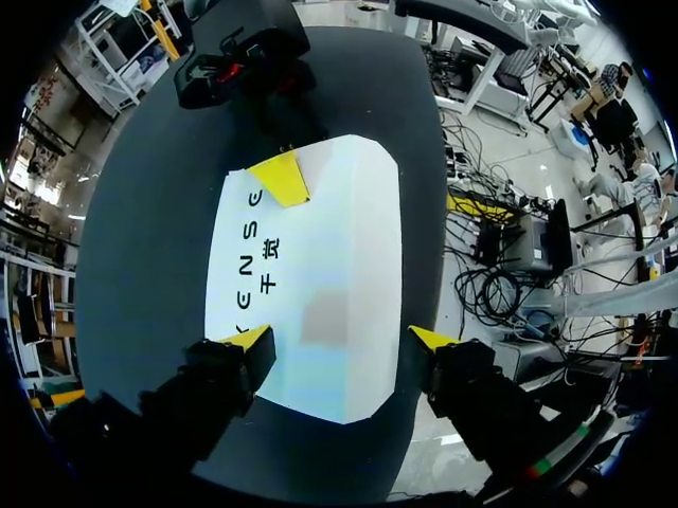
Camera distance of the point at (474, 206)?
97.4 centimetres.
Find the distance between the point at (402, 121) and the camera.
25.2 centimetres.
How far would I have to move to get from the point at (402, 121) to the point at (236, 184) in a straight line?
21.7 centimetres.
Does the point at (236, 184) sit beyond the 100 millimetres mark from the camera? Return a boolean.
True
